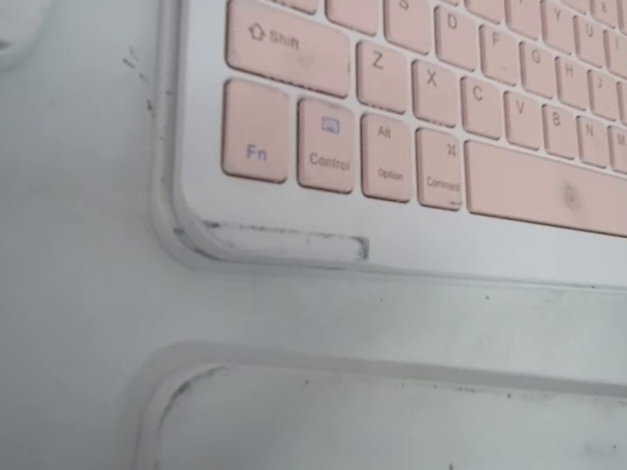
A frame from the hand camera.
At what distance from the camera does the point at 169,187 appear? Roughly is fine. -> around 5 inches
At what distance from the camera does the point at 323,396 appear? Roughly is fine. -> around 5 inches
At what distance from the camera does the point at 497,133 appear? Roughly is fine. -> around 6 inches
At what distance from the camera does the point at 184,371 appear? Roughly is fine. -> around 5 inches
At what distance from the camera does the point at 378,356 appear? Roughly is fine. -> around 5 inches
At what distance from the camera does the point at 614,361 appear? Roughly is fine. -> around 7 inches
